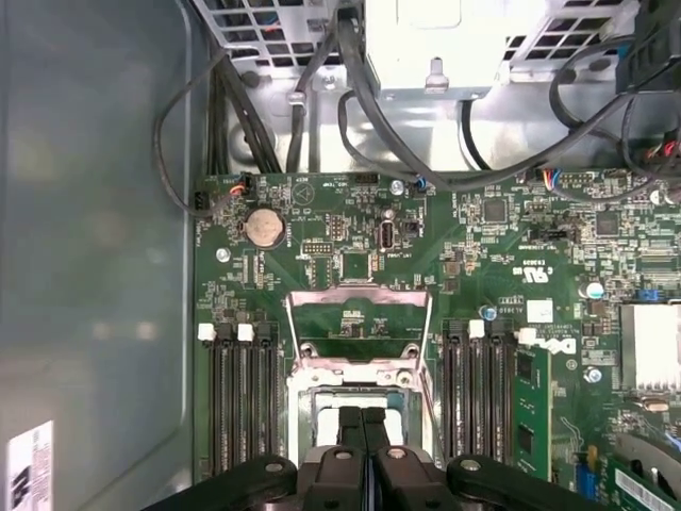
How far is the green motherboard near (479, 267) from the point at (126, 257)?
About 16.9 centimetres.

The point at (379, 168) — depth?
Estimated at 22.5 centimetres.

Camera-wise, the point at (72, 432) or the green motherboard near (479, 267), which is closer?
The point at (72, 432) is nearer the lens.

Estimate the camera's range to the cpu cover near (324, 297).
Roughly 22.4 centimetres from the viewpoint.

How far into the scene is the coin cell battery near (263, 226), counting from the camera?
About 22.4 centimetres.

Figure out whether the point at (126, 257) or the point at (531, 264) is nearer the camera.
That's the point at (126, 257).

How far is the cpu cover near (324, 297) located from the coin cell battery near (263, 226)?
Roughly 5.0 centimetres.

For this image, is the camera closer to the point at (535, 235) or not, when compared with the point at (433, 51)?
no

